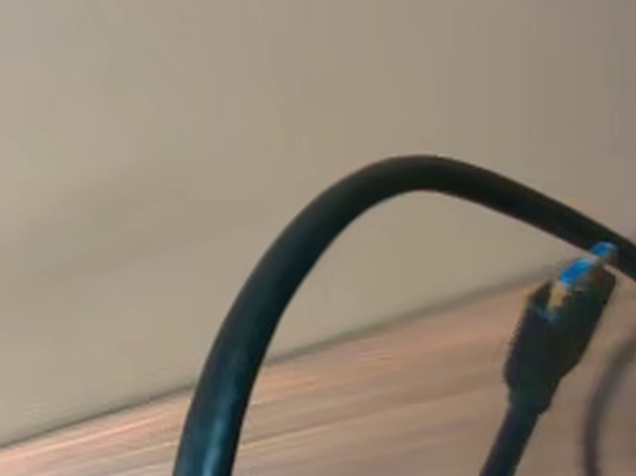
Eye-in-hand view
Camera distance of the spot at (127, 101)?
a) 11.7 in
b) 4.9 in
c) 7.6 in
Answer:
a
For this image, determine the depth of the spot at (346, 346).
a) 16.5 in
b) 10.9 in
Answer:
a
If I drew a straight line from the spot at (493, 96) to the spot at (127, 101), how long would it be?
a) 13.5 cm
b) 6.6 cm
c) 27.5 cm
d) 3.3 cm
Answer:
a
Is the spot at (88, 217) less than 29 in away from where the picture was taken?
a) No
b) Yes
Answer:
b
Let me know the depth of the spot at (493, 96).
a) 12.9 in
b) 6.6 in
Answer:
a
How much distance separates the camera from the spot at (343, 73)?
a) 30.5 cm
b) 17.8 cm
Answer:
a
